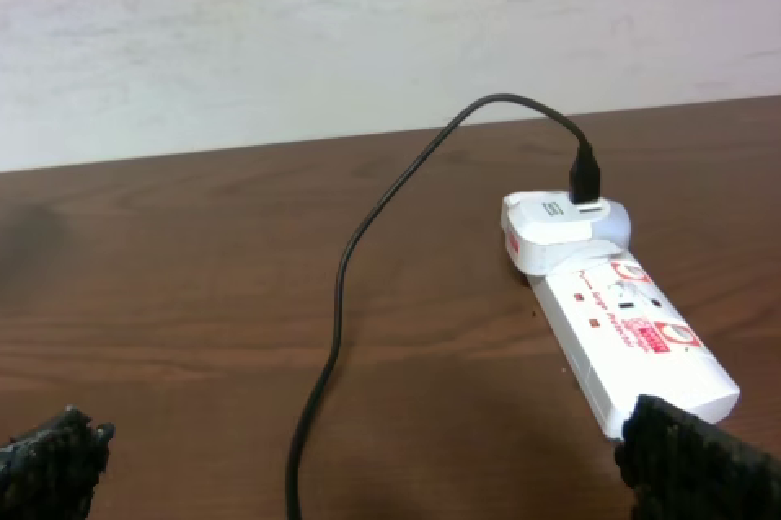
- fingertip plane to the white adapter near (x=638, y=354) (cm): 15
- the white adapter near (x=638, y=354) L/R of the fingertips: right
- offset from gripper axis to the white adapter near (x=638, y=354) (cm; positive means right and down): [15, 8]
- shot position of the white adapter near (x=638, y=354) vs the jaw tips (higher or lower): higher
